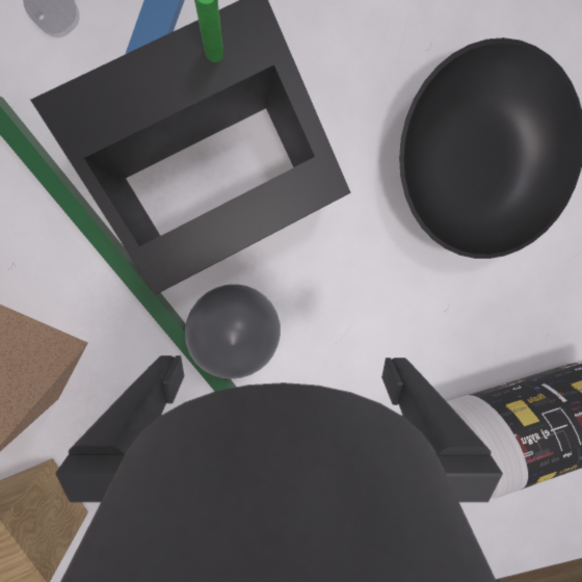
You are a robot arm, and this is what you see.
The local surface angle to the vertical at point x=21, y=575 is 90 degrees.
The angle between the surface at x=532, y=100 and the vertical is 50 degrees.
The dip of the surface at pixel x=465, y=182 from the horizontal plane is 0 degrees.
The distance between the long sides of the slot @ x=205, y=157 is 4.4 centimetres.
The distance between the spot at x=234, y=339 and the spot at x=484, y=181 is 20.7 centimetres.
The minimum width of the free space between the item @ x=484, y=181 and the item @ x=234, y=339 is 10.5 centimetres.
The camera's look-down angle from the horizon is 76 degrees.
